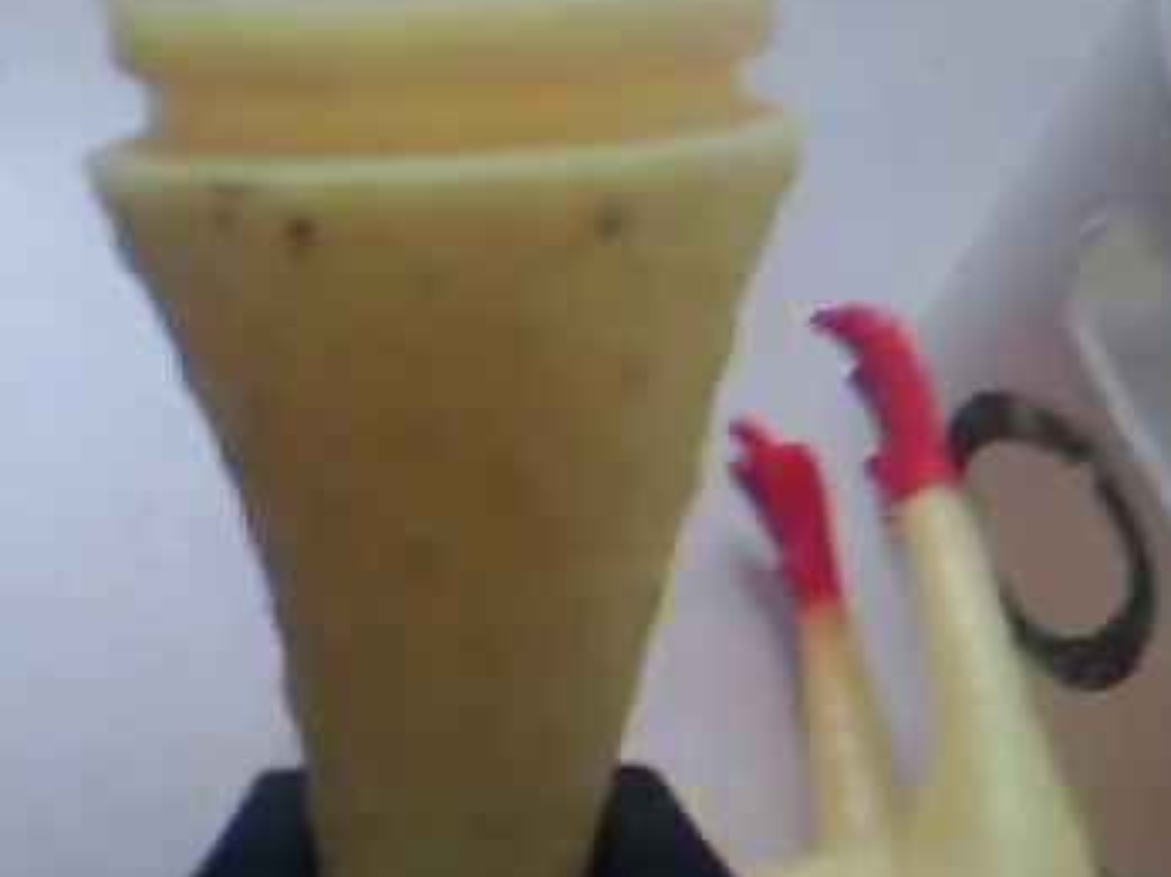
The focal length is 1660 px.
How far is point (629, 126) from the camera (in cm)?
7.9
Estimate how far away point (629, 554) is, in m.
0.088
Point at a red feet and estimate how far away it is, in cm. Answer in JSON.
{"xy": [777, 473], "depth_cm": 36.5}
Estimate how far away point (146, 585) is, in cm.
35.1
